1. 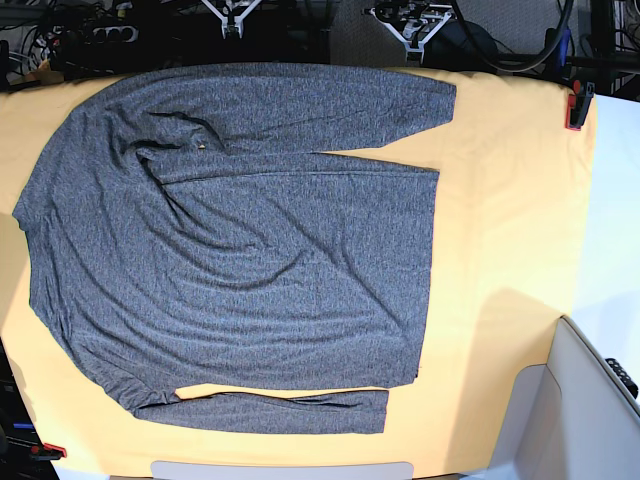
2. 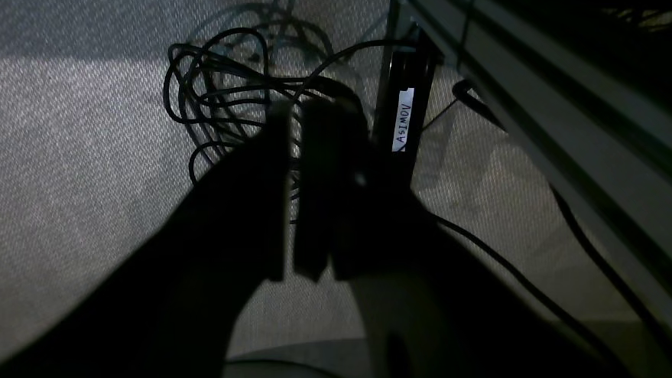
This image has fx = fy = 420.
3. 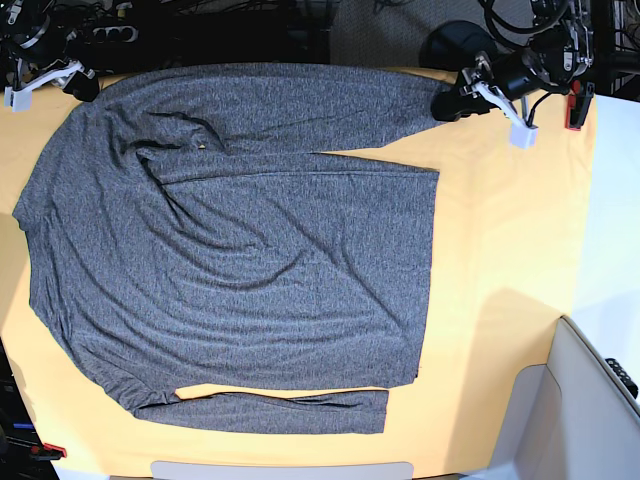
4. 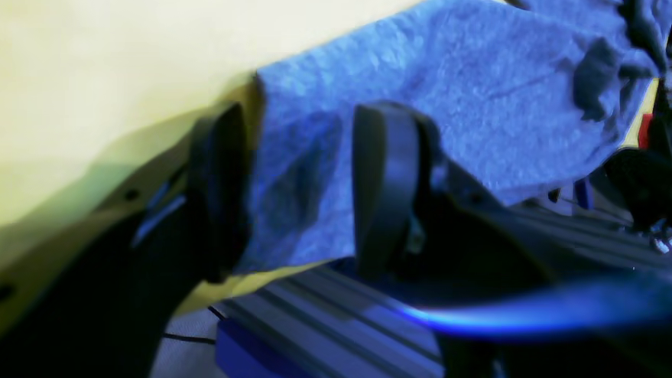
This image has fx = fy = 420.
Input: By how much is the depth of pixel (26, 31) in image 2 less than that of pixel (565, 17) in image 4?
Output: 59 mm
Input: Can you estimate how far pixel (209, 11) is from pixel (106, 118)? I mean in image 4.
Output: approximately 39 mm
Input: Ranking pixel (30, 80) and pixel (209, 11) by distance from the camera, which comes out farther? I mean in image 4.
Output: pixel (209, 11)
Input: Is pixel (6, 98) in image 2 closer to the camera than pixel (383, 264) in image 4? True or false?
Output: false
